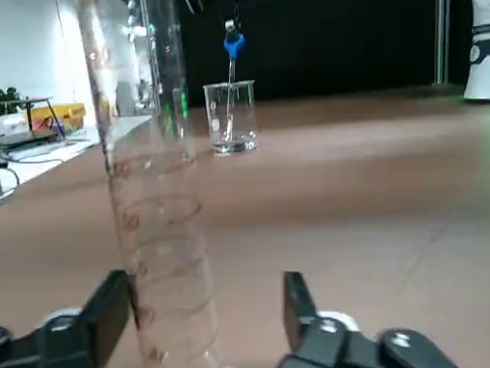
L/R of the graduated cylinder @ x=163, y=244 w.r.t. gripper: left
